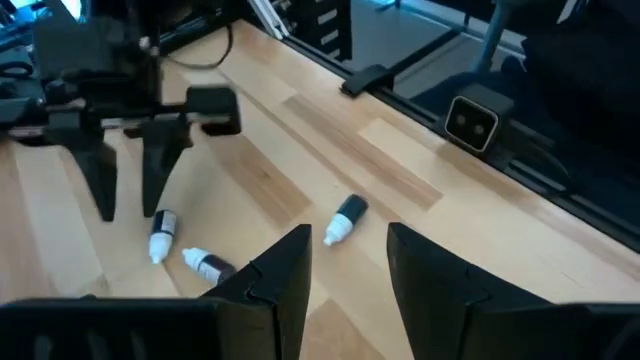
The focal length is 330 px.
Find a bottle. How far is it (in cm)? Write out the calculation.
Position in the image: (352, 210)
Edge pixels: (326, 244), (362, 197)
Span in the image = √((362 − 326)² + (244 − 197)²) = 59 px
Physical span ≈ 4.9 cm
Depth = focal length × physical span ÷ span in the image = 330 × 4.9 ÷ 59 = 27.4 cm
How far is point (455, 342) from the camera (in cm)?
6.3
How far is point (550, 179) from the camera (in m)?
0.276
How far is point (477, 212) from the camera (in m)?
0.267
